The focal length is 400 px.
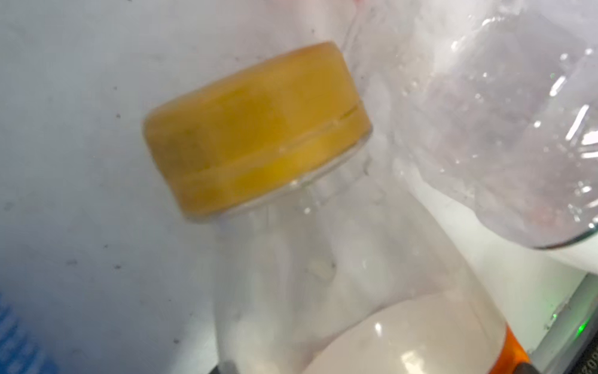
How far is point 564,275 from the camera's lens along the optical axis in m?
0.131

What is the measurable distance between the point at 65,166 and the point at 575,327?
16.9cm

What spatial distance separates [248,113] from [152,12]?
0.048 metres

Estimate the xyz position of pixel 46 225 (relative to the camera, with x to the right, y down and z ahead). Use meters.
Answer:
(-0.057, 0.008, 0.110)

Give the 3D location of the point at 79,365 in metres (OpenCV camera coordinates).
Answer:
(-0.053, 0.042, 0.119)

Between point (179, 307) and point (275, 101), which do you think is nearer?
point (275, 101)

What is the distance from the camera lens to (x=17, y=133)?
10.4 cm

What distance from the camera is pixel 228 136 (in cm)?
7.0

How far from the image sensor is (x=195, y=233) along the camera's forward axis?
114mm

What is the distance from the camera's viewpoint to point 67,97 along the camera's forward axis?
103mm

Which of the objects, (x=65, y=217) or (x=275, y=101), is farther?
(x=65, y=217)

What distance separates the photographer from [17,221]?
0.357 ft

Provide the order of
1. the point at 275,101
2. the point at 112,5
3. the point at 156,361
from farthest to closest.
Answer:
the point at 156,361 > the point at 112,5 > the point at 275,101

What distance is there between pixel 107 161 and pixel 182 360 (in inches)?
2.10

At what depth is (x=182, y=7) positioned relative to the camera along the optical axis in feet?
0.329

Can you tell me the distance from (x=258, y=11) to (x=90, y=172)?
54 millimetres

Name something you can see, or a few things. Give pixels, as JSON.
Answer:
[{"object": "red-capped bottle", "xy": [559, 84]}]

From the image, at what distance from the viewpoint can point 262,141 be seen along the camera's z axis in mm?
69
